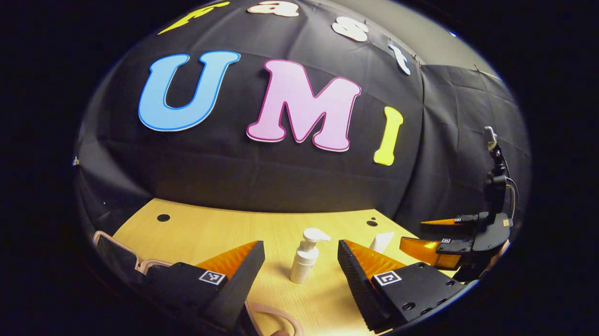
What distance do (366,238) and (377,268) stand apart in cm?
49.2

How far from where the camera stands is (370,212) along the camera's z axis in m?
0.683

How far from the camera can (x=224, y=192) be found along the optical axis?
1.583 ft

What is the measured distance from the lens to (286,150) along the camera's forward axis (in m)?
0.470

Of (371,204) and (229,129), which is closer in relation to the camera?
(229,129)

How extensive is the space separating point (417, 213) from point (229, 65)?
3.883 ft

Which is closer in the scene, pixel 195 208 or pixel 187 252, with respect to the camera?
pixel 187 252

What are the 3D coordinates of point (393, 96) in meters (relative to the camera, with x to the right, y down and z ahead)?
(0.415, -0.369, 0.533)

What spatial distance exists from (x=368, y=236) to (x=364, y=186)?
0.240m

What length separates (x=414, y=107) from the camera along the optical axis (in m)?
0.590

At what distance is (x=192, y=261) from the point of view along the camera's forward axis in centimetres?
23.5

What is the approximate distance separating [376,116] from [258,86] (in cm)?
44.6

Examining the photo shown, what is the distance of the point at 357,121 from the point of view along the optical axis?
0.505 meters

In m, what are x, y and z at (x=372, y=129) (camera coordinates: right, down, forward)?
(0.278, -0.169, 0.535)

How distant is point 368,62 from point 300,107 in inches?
16.02

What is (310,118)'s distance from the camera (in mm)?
449

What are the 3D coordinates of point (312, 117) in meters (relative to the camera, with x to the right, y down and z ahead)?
(0.038, -0.174, 0.449)

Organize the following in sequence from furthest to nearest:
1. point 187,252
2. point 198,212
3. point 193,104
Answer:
point 198,212
point 193,104
point 187,252

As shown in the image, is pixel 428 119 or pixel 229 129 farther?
pixel 428 119

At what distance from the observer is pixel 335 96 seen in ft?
1.460

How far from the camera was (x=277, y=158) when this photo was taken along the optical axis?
18.69 inches

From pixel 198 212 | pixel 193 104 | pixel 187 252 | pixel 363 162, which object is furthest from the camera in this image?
pixel 363 162

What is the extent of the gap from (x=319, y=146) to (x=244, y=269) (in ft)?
1.479
